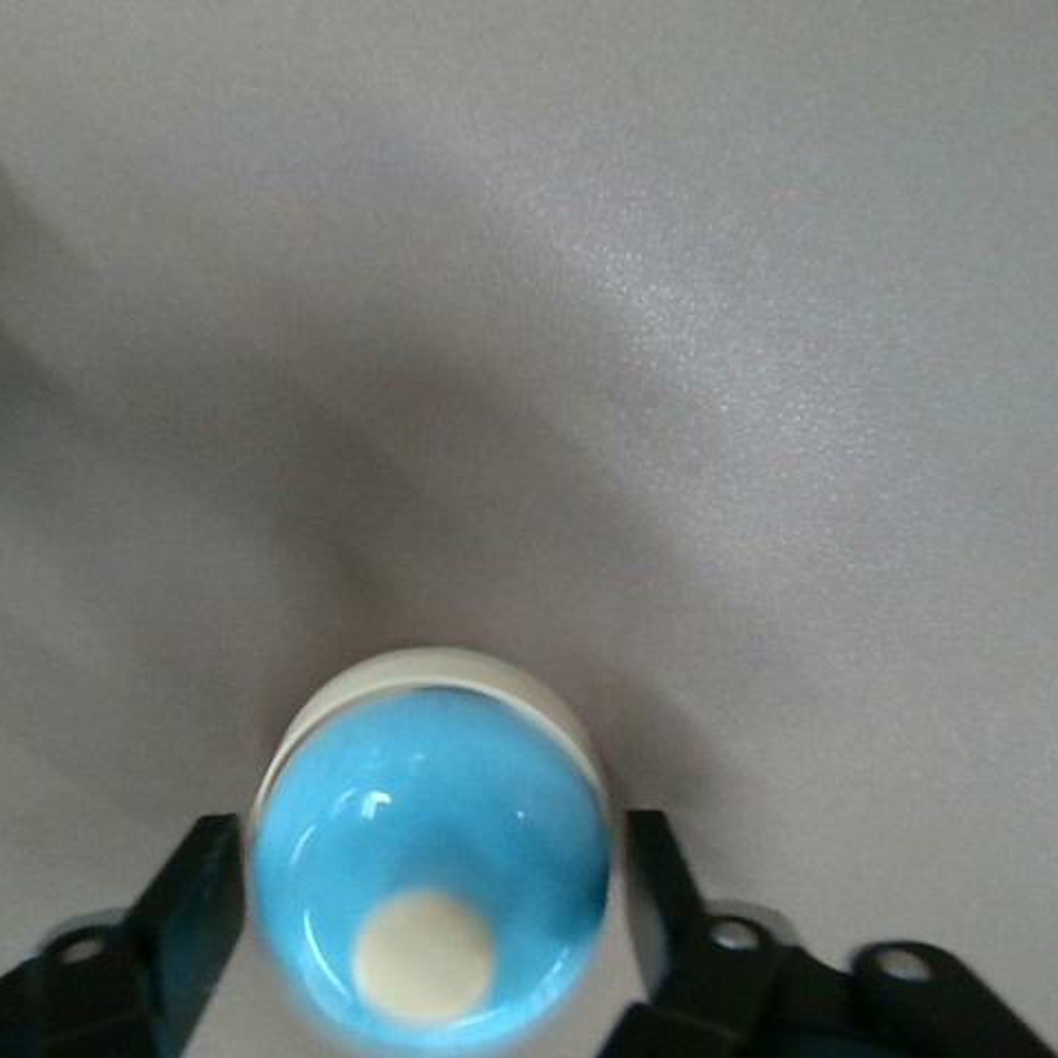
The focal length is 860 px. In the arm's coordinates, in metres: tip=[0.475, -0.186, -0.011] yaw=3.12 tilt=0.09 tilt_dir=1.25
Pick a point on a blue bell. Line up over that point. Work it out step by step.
Blue bell: at (435, 862)
Going straight down, the gripper lands at: (431, 842)
Gap right in the image: about 0.005 m
Gap up in the image: about 0.022 m (as if seen from straight overhead; perspective puts the point's pixel below the landing spot)
Image right, in the arm's axes = (cos(yaw), sin(yaw)) = (cos(3.12), sin(3.12)) = (-1.000, 0.022)
Image up, in the arm's axes = (-sin(yaw), cos(yaw)) = (-0.022, -1.000)
Move = gap right * image right + gap up * image up = 0.005 * (-1.000, 0.022) + 0.022 * (-0.022, -1.000) = (-0.005, -0.022) m
New position = tip + move = (0.475, -0.186) + (-0.005, -0.022) = (0.470, -0.208) m
Length of the move = sqrt((-0.005)^2 + (-0.022)^2) = 0.023 m
Lined up before moving (within 0.02 m)? 0.023 >= 0.02, so no
